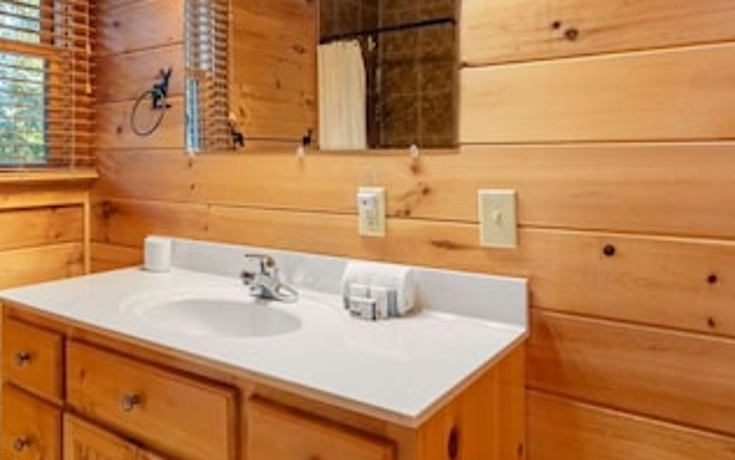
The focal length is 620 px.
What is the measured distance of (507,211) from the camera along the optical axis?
136 centimetres

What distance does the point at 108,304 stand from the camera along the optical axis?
4.67 feet

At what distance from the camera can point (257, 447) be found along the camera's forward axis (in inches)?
42.3

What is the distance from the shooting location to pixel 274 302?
1544mm

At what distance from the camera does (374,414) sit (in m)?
0.93

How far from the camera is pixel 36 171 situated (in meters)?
1.88

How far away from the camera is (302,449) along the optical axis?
3.36 feet

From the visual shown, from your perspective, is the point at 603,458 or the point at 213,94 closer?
the point at 603,458

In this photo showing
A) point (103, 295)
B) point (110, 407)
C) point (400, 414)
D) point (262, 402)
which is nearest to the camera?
point (400, 414)

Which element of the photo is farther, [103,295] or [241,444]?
[103,295]

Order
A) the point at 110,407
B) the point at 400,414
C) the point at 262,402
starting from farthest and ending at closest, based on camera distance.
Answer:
the point at 110,407
the point at 262,402
the point at 400,414

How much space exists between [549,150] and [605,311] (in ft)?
1.06

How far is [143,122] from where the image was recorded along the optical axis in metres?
1.93

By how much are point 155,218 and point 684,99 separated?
4.80 feet

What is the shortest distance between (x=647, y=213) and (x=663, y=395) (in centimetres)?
33

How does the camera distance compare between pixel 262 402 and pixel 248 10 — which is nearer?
pixel 262 402

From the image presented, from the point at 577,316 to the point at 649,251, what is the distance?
18 cm

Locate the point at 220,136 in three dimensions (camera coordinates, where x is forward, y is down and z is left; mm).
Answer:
(1782, -278, 442)

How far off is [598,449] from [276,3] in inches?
50.2

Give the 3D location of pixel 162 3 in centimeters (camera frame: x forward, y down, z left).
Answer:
(184, -72, 65)

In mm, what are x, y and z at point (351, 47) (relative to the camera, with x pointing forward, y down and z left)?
(1535, -458, 48)

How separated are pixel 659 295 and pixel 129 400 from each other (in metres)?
1.02

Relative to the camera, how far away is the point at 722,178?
3.88 feet
